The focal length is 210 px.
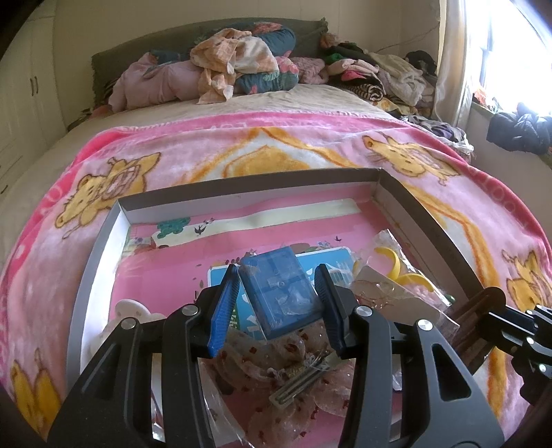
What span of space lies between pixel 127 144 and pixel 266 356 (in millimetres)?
497

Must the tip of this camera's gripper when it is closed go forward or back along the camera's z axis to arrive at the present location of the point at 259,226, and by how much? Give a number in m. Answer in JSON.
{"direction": "forward", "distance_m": 0.069}

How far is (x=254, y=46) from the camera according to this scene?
0.741m

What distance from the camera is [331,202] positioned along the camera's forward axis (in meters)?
0.227

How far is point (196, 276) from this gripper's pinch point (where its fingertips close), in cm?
6.9

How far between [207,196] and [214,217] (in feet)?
0.074

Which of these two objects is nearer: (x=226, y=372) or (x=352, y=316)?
(x=352, y=316)

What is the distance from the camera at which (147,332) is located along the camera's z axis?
0.064m

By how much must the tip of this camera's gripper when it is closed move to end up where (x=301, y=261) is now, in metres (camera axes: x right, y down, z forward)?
(0.022, -0.001, 0.039)

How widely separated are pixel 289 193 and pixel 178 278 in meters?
0.135

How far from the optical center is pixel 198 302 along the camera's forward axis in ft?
0.274

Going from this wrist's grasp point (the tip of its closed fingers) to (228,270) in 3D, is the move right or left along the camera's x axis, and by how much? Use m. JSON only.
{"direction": "left", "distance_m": 0.025}

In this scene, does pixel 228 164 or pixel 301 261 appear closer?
pixel 301 261

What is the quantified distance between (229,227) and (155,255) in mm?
77

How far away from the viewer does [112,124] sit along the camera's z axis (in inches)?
27.63

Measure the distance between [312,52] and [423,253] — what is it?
1.829 meters

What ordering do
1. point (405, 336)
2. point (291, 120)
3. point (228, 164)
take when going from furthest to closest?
point (291, 120) → point (228, 164) → point (405, 336)

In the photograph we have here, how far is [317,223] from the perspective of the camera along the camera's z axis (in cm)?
20.4

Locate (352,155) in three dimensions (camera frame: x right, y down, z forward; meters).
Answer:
(0.133, -0.110, 0.341)

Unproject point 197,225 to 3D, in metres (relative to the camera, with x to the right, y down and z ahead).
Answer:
(-0.076, 0.006, 0.199)

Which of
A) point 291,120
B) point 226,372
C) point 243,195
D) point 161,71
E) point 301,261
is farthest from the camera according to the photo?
point 161,71

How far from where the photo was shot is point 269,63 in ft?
2.549

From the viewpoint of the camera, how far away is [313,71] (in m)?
1.164

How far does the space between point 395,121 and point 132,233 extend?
2.291 feet

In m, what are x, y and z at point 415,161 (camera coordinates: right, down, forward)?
(0.273, -0.113, 0.339)

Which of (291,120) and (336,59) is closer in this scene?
(291,120)

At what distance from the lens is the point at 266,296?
9.2 cm
